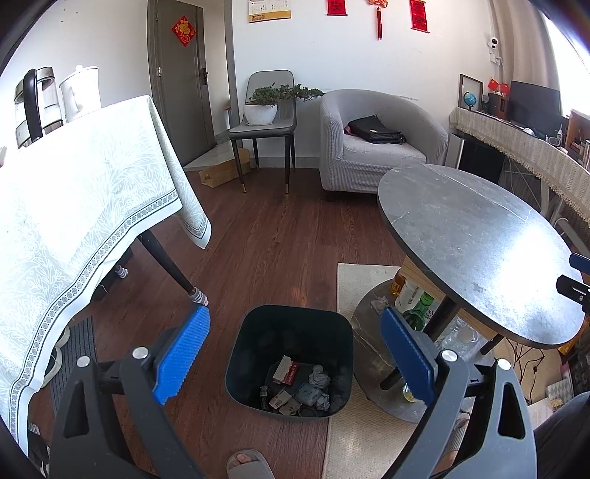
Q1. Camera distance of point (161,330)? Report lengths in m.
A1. The depth is 0.698 metres.

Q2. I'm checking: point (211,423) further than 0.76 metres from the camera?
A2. no

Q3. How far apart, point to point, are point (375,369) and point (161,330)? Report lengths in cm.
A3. Close to 72.9 centimetres.

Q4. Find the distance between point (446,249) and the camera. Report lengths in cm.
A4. 22.3 centimetres or so.

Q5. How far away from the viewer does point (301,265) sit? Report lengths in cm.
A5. 94.7 centimetres.

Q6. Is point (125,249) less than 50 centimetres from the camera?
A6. yes

